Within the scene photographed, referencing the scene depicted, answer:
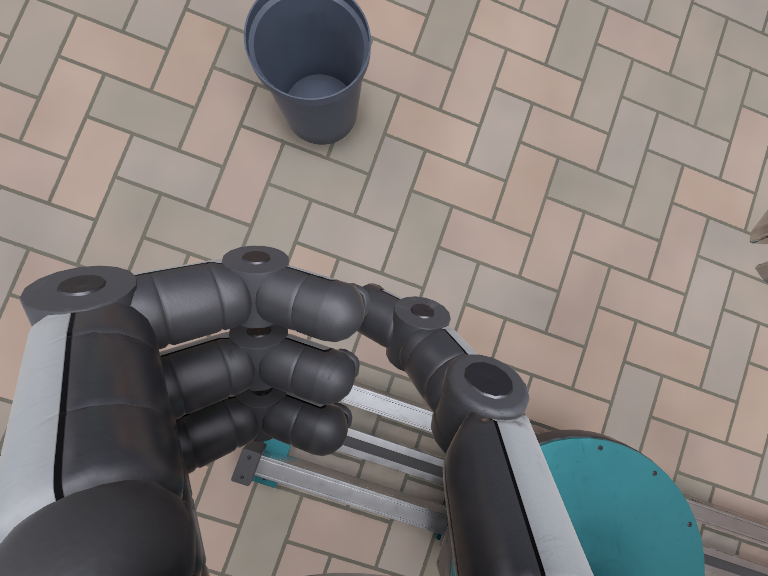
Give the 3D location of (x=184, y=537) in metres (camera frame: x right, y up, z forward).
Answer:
(-0.022, -0.028, 0.039)

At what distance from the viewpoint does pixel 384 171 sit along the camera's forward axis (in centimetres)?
82.4

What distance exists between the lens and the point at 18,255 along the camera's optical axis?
0.751 metres

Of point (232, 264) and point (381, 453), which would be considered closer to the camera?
point (232, 264)

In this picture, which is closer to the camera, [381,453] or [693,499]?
[381,453]

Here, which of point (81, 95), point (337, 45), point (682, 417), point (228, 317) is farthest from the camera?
point (682, 417)

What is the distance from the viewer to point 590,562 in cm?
56.9

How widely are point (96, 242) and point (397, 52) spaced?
81.3cm

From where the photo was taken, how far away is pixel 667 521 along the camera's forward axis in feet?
1.912

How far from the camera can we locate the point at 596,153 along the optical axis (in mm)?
869

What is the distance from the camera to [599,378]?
2.771 feet

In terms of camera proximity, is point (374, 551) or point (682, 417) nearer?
point (374, 551)

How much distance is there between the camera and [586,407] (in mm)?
838

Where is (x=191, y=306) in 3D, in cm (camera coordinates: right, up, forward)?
(-4.1, -0.4, 7.5)

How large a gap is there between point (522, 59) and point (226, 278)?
40.84 inches

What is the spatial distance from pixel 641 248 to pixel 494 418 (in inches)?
39.57

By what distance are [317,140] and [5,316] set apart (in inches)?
30.17

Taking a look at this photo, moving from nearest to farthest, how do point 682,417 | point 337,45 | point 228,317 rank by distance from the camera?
point 228,317
point 337,45
point 682,417

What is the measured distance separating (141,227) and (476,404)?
90.3 centimetres

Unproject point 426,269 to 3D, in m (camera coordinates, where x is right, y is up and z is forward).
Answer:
(0.100, 0.044, 0.822)

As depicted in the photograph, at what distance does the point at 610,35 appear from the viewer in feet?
2.909

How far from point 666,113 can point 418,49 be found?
652mm

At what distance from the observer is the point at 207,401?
0.291 feet
